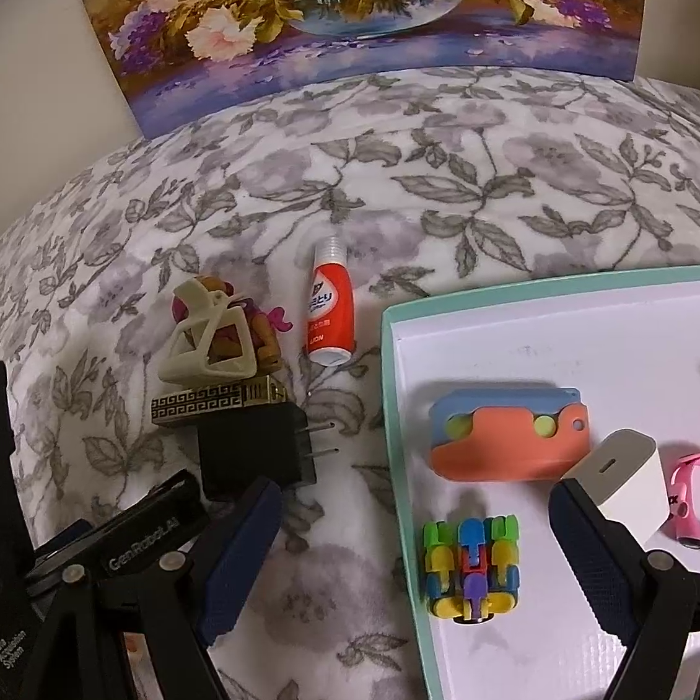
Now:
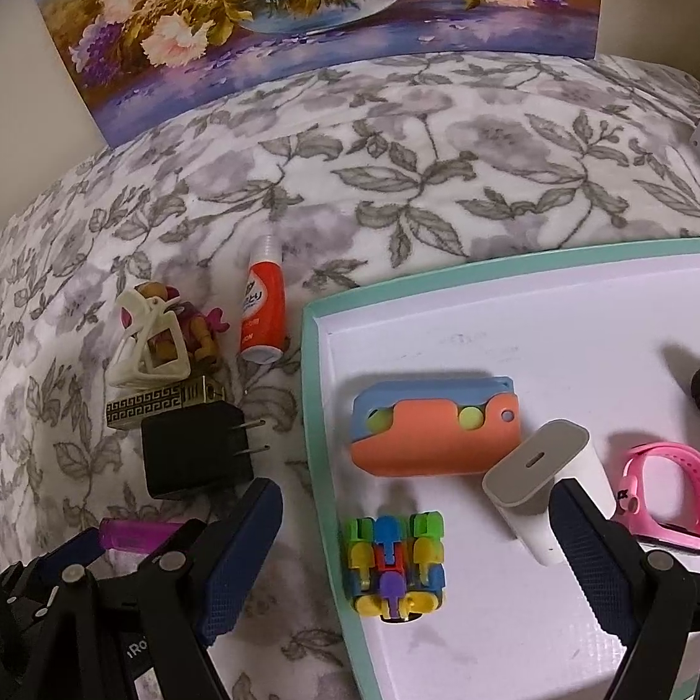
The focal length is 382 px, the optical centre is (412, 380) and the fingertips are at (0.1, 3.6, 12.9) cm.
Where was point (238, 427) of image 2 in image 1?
[304, 430]
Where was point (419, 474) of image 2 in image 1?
[494, 480]
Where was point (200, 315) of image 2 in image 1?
[261, 313]
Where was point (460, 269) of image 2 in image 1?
[530, 285]
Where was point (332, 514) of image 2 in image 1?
[409, 518]
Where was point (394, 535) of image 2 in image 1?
[479, 537]
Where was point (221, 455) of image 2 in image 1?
[289, 457]
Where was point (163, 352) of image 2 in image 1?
[221, 348]
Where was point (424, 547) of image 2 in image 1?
[504, 549]
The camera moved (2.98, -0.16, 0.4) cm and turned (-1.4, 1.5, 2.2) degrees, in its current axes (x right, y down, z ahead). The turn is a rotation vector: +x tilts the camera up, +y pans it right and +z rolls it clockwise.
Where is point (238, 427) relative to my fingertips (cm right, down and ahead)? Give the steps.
Same point in image 1: (304, 430)
Lens distortion: too large to triangulate
Depth: about 17.3 cm
Right of the camera: about -8.6 cm
Down from the camera: about 2.3 cm
From the fingertips = (right, down, depth) - fingertips = (-8.6, 2.3, 17.3) - (0.1, 3.6, 12.9) = (-8.7, -1.3, 4.4) cm
Would closing now pinch that exact spot? no
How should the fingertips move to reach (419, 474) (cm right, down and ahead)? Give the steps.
Same point in image 1: (494, 480)
Lens distortion: small
Without the rotation = (494, 480) rotated by (1.4, -1.5, -2.2) degrees = (487, 467)
Parallax in x = 487 - 419 = 68 px
Pixels from centre = 487 - 412 = 75 px
Depth = (focal length * move right - pixels from centre * move ahead) / parallax = (382 * 2.98 - 75 * 0.4) / 68 = (1138.36 - 30) / 68 = 1108.36 / 68 = 16.3 cm
Right of the camera = (x - centre x) * depth / focal length = (419 - 412) * 16.3 / 382 = 0.3 cm
Down from the camera = (y - centre y) * depth / focal length = (474 - 380) * 16.3 / 382 = 4.0 cm
From the fingertips = (right, down, depth) - fingertips = (0.3, 4.0, 16.3) - (0.1, 3.6, 12.9) = (0.2, 0.4, 3.4) cm
Would closing now pinch that exact spot? no
